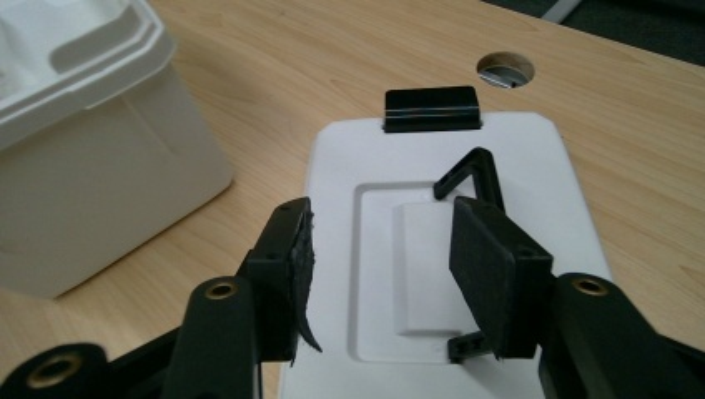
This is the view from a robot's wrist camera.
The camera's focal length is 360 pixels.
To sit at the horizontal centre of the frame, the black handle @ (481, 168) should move left.
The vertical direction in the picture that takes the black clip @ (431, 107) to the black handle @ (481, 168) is down.
